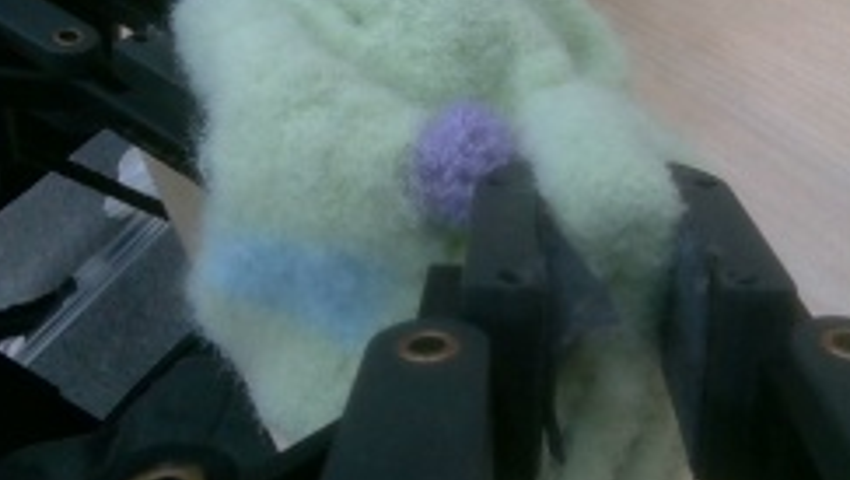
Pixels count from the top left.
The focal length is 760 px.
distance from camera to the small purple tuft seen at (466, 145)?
Around 91 mm.
